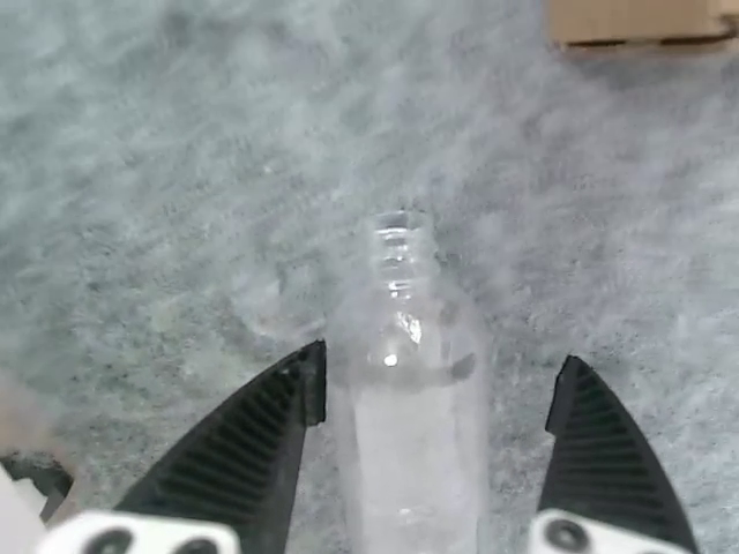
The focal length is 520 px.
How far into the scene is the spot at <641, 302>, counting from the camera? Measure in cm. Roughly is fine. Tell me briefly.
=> The camera is separated from the spot at <641, 302> by 17 centimeters.
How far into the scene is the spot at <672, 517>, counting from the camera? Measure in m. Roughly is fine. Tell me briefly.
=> The spot at <672, 517> appears at a camera distance of 0.08 meters.
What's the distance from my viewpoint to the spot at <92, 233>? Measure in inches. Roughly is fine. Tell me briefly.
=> In this image, the depth of the spot at <92, 233> is roughly 5 inches.
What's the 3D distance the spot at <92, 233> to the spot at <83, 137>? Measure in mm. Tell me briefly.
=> The spot at <92, 233> and the spot at <83, 137> sit about 23 millimeters from each other.
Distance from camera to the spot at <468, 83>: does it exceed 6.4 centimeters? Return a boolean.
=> true
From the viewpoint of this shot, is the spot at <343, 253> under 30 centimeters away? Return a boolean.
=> true
